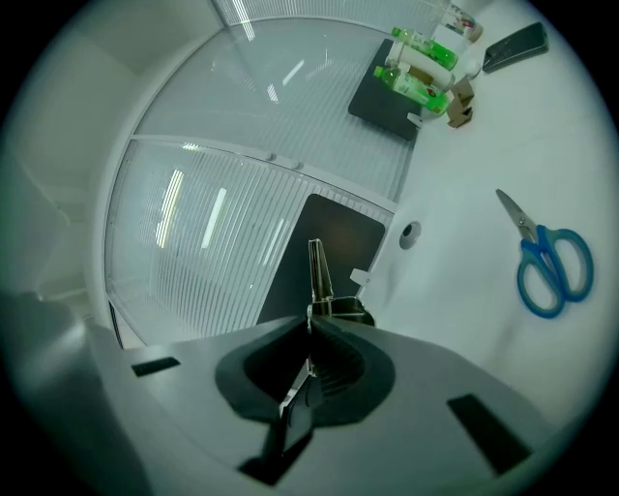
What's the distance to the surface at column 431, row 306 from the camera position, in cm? 16.3 cm
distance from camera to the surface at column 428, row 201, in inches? 9.8 in
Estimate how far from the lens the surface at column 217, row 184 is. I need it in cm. 44.8 cm
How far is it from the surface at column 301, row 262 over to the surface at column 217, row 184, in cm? 40.5 cm
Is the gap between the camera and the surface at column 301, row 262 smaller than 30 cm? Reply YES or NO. NO
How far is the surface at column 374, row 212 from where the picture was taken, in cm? 40.1 cm
